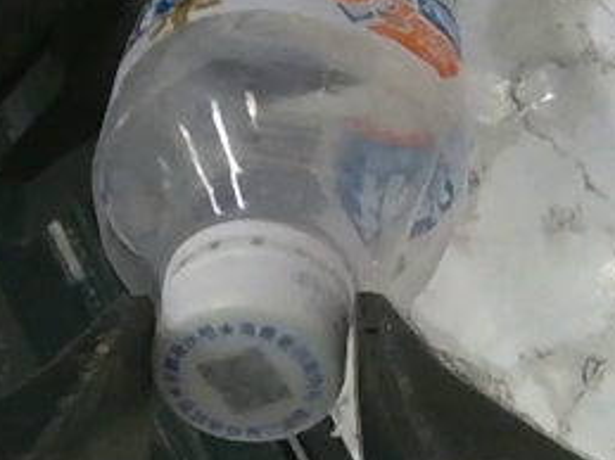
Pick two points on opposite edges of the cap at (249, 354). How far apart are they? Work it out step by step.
Physical size ≈ 3.4 cm
Edges: (240, 440), (265, 221)
Size in pixels = √((265 - 240)² + (440 - 221)²) = 220 px
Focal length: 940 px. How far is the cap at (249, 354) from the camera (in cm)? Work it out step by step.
Distance = focal length × physical size / size in pixels = 940 × 3.4 / 220 = 14.5 cm
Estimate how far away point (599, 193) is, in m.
0.356
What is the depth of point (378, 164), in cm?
16.4
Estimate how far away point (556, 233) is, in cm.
36.6
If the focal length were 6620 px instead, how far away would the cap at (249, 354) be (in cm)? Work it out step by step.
Distance = focal length × physical size / size in pixels = 6620 × 3.4 / 220 = 102.3 cm
